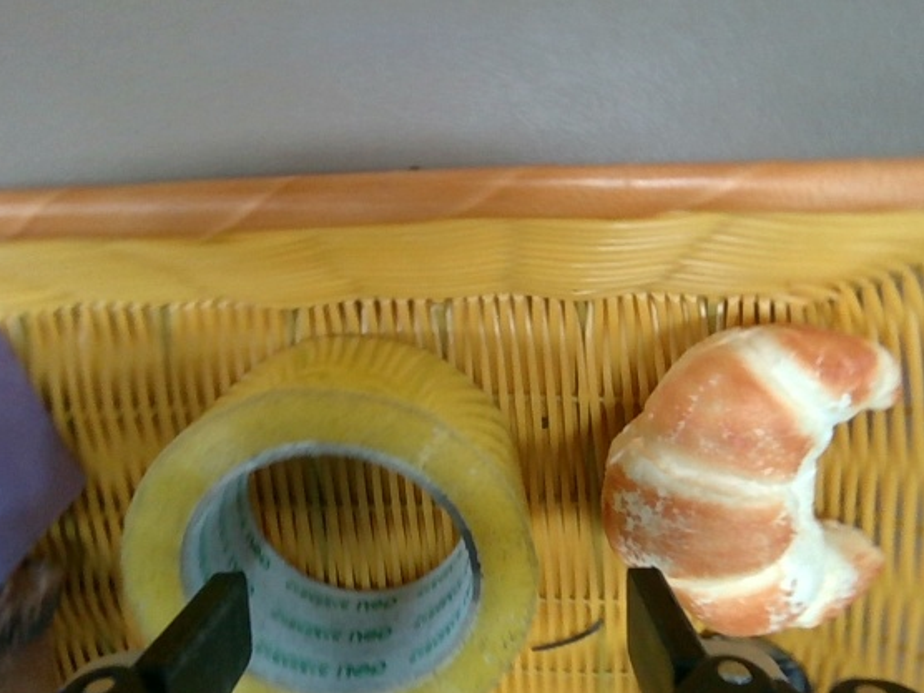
**So in this shot, is the basket at (562, 283) right or left of the purple cube at (15, 476)?
[A] right
[B] left**
A

**The tape is fixed in place; which horizontal direction should the basket at (562, 283) be shifted to reach it?
[A] left
[B] right**
A

**Tell me whether the purple cube at (15, 476) needs to go down or up in the image to reach the tape.
[A] up
[B] down**
B

**As the frame is displayed, does the basket at (562, 283) sit down or up from the tape?
[A] up
[B] down**
A

